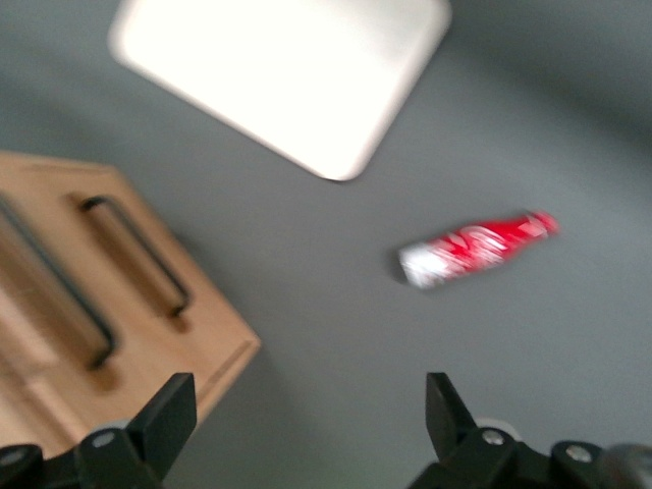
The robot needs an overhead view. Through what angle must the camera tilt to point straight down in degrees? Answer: 11
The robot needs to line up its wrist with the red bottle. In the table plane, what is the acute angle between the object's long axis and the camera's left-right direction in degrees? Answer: 21
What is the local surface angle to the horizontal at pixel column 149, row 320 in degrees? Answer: 89
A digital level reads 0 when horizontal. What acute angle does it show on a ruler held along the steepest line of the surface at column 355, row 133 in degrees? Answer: 0
